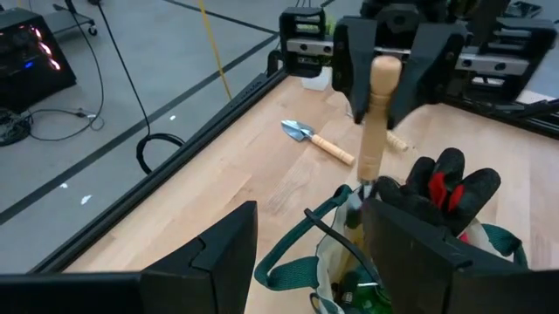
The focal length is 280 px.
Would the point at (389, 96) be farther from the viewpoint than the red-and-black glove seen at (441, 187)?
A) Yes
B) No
B
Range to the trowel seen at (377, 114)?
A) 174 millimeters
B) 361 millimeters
A
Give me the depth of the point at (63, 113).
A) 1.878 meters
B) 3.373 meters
A
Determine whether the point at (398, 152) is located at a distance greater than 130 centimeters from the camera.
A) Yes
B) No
B
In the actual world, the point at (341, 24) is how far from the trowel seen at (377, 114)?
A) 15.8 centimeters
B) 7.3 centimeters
B
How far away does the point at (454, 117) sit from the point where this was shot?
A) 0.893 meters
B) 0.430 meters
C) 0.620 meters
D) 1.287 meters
C
